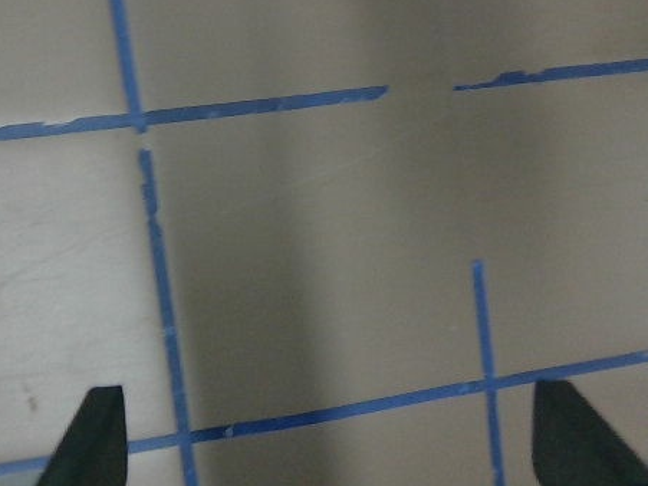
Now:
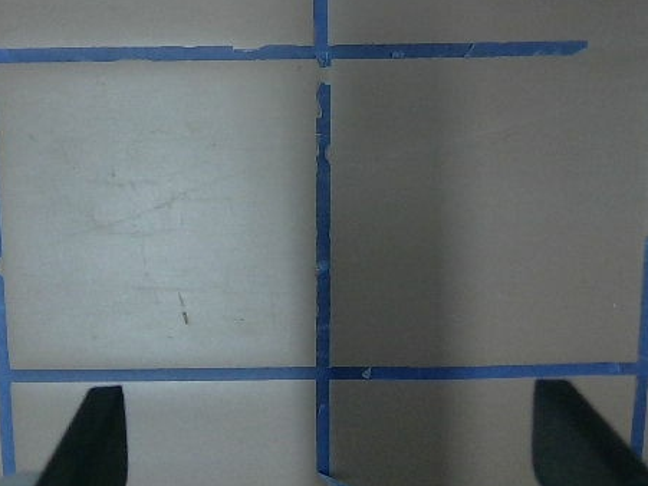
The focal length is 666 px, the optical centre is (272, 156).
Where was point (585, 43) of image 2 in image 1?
[386, 88]
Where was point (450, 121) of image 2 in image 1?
[272, 172]
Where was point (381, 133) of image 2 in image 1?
[207, 191]
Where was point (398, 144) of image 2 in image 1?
[225, 200]
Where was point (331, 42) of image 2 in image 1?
[144, 109]
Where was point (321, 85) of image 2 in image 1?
[141, 152]
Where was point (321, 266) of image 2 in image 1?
[167, 332]
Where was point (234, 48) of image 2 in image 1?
[48, 124]
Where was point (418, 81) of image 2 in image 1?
[237, 137]
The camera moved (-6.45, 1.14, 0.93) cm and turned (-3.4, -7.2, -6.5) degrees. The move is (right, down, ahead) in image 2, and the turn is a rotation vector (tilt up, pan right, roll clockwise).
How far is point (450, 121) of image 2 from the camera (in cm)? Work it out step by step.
Match in image 1: (272, 172)
Lens distortion: small
With the camera's turn undone = (272, 172) rotated by (3.4, 7.2, 6.5) degrees = (356, 137)
Parallax in x = 356 - 450 = -94 px
Pixels from centre = 356 - 272 = 84 px
Depth = (focal length · move right - pixels from centre · move ahead) / parallax = (666 · (-6.45) - 84 · 0.93) / (-94) = (-4295.7 - 78.12) / (-94) = -4373.82 / (-94) = 46.5 cm
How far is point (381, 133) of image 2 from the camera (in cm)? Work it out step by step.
Match in image 1: (207, 191)
Lens distortion: small
With the camera's turn undone = (207, 191) rotated by (3.4, 7.2, 6.5) degrees = (289, 149)
Parallax in x = 289 - 381 = -92 px
Pixels from centre = 289 - 272 = 17 px
Depth = (focal length · move right - pixels from centre · move ahead) / parallax = (666 · (-6.45) - 17 · 0.93) / (-92) = (-4295.7 - 15.81) / (-92) = -4311.51 / (-92) = 46.9 cm
